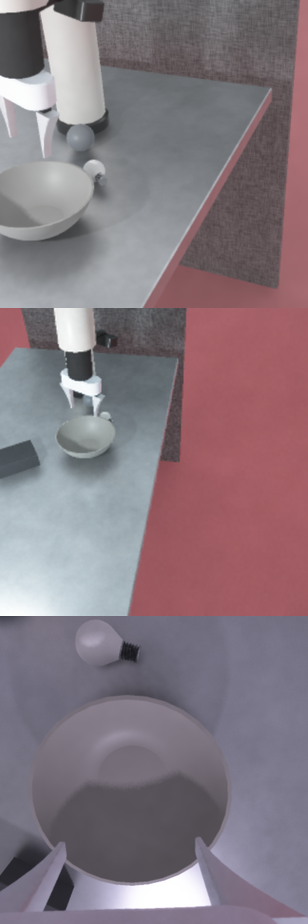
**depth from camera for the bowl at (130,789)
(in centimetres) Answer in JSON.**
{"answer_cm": 27.1}

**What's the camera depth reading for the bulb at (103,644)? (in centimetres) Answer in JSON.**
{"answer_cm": 21.1}

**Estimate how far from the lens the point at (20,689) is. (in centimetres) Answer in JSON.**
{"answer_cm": 24.8}

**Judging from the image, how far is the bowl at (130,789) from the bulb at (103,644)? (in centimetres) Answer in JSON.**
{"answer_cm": 12.2}

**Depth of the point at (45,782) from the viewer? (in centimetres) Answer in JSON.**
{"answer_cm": 23.5}

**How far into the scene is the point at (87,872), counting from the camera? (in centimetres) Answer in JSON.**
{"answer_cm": 24.4}

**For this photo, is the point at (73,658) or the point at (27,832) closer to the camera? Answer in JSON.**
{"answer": "point at (73,658)"}

